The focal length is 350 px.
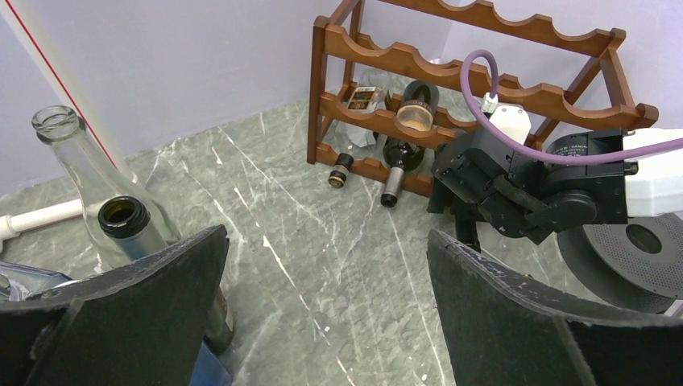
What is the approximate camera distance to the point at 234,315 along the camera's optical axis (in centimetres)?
47.9

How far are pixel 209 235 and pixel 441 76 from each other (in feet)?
1.332

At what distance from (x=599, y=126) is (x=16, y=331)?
1.797ft

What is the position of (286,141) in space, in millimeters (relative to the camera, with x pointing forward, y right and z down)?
(687, -107, -107)

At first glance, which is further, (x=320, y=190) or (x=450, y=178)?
(x=320, y=190)

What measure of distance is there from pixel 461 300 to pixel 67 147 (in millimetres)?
314

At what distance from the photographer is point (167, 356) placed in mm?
99

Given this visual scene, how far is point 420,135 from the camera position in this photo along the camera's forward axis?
531 mm

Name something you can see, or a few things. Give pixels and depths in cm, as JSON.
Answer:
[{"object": "wine rack", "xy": [378, 52], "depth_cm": 46.1}, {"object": "perforated grey disc", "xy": [613, 266], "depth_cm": 51.3}]

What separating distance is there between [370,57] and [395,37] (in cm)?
40.2

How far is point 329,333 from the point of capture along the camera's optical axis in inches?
18.78

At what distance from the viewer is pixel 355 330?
0.484 metres

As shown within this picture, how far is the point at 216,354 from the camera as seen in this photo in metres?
0.437

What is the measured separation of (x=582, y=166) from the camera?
295mm

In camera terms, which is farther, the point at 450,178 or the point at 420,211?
the point at 420,211

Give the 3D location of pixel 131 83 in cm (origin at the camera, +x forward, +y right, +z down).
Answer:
(55.1, -33.4, -17.9)

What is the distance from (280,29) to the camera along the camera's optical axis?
0.629 meters

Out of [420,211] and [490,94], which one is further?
[420,211]
